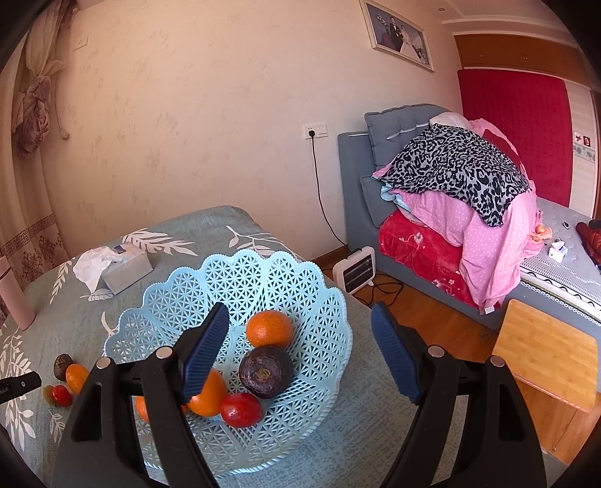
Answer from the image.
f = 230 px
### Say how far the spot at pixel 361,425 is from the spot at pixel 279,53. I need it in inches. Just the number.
61.4

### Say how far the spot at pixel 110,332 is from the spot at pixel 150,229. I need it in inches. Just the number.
13.5

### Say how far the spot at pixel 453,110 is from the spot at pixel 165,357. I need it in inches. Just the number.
144.0

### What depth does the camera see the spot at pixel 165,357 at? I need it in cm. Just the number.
6.5

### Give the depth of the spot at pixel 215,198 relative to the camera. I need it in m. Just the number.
1.174

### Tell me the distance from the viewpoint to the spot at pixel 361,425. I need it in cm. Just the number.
12.2

